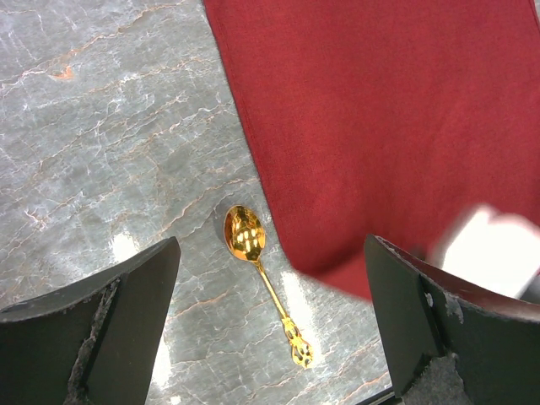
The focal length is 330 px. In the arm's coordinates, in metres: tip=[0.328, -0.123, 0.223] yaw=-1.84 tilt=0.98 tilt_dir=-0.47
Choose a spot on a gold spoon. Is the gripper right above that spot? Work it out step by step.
Gold spoon: pixel (245, 231)
Where the gripper would land: (219, 235)
Offset right in the picture ≈ 0.022 m
Offset up in the picture ≈ 0.004 m
Picture right, in the arm's axes = (cos(yaw), sin(yaw)) = (cos(-1.84), sin(-1.84)) = (-0.266, -0.964)
Picture up, in the arm's axes = (-sin(yaw), cos(yaw)) = (0.964, -0.266)
Move = offset right × picture right + offset up × picture up = 0.022 × (-0.266, -0.964) + 0.004 × (0.964, -0.266) = (-0.002, -0.022) m
Target = tip + move = (0.328, -0.123) + (-0.002, -0.022) = (0.326, -0.145) m
Distance to move = √((-0.002)² + (-0.022)²) = 0.022 m
Lined up (within 0.02 m)? 0.022 ≥ 0.02, so no
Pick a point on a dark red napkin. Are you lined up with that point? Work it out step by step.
Dark red napkin: pixel (389, 113)
Where the gripper would land: (219, 235)
Offset right in the picture ≈ 0.211 m
Offset up in the picture ≈ 0.148 m
Picture right, in the arm's axes = (cos(yaw), sin(yaw)) = (cos(-1.84), sin(-1.84)) = (-0.266, -0.964)
Picture up, in the arm's axes = (-sin(yaw), cos(yaw)) = (0.964, -0.266)
Move = offset right × picture right + offset up × picture up = 0.211 × (-0.266, -0.964) + 0.148 × (0.964, -0.266) = (0.087, -0.243) m
Target = tip + move = (0.328, -0.123) + (0.087, -0.243) = (0.415, -0.366) m
Distance to move = √(0.087² + (-0.243)²) = 0.258 m
Lined up (within 0.02 m)? 0.258 ≥ 0.02, so no
